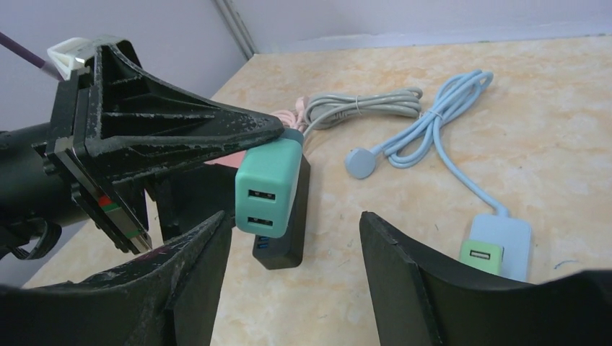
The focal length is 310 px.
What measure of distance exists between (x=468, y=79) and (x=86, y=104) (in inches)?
15.75

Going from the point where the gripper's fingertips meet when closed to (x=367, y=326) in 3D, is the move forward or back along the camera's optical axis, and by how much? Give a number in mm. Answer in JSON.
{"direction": "forward", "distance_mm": 133}

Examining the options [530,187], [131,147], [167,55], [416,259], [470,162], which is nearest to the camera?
[416,259]

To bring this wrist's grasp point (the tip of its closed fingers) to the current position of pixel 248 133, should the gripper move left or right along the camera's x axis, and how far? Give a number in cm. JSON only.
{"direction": "left", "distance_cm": 2.3}

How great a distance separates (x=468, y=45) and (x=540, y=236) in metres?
0.35

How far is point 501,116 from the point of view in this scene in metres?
0.38

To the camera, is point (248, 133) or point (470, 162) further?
point (470, 162)

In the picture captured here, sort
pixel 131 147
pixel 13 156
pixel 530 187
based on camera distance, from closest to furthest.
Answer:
pixel 131 147 < pixel 13 156 < pixel 530 187

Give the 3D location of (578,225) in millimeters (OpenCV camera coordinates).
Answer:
(238, 44, 269)

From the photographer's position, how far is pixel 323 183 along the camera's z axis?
0.42 m

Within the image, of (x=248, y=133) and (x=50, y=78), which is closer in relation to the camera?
(x=248, y=133)

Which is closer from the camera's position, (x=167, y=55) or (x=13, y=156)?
(x=13, y=156)

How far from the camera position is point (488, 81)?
39.5 cm

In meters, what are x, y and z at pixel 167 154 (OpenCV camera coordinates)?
(-0.060, -0.009, 0.133)

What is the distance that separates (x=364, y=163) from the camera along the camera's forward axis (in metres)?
0.39

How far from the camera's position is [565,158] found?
31.3cm

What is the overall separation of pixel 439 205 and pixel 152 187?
277mm

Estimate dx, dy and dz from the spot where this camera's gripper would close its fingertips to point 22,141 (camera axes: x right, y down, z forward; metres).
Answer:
(-0.134, -0.037, 0.000)

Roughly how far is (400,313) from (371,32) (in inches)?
24.85

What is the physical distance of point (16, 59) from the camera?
0.50m

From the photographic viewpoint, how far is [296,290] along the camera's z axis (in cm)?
33.1

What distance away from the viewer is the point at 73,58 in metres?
0.18

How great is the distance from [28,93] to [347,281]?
602 millimetres

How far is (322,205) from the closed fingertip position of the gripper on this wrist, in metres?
0.25

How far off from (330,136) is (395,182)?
0.14 m

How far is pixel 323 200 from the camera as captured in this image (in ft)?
1.31

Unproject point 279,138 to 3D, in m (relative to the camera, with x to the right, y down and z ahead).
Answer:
(-0.013, -0.018, 0.157)
